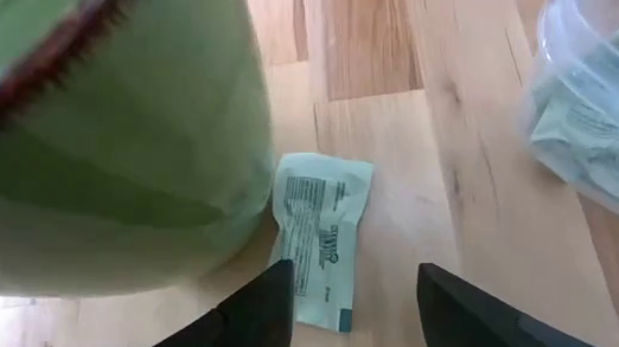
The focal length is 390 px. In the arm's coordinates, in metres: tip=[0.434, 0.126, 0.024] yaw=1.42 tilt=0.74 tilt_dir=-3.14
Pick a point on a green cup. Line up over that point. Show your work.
Green cup: pixel (85, 141)
Spot straight below the gripper: (366, 298)
Offset right in the image ~ -0.029 m
Offset up in the image ~ 0.002 m
Image right, in the arm's axes = (cos(yaw), sin(yaw)) = (cos(1.42), sin(1.42)) = (0.150, 0.989)
Image up, in the arm's axes = (-sin(yaw), cos(yaw)) = (-0.989, 0.150)
Move = offset right * image right + offset up * image up = -0.029 * (0.150, 0.989) + 0.002 * (-0.989, 0.150) = (-0.006, -0.028) m
New position = tip + move = (0.434, 0.126) + (-0.006, -0.028) = (0.428, 0.098) m
Length of the move = sqrt((-0.006)**2 + (-0.028)**2) = 0.029 m
Already lined up (within 0.02 m)? 0.029 >= 0.02, so no
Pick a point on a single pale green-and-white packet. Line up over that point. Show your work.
Single pale green-and-white packet: pixel (323, 237)
Spot straight below the gripper: (366, 298)
Offset right in the image ~ -0.014 m
Offset up in the image ~ 0.021 m
Image right, in the arm's axes = (cos(yaw), sin(yaw)) = (cos(1.42), sin(1.42)) = (0.150, 0.989)
Image up, in the arm's axes = (-sin(yaw), cos(yaw)) = (-0.989, 0.150)
Move = offset right * image right + offset up * image up = -0.014 * (0.150, 0.989) + 0.021 * (-0.989, 0.150) = (-0.023, -0.011) m
New position = tip + move = (0.434, 0.126) + (-0.023, -0.011) = (0.411, 0.115) m
Length of the move = sqrt((-0.023)**2 + (-0.011)**2) = 0.025 m
Already lined up (within 0.02 m)? 0.025 >= 0.02, so no
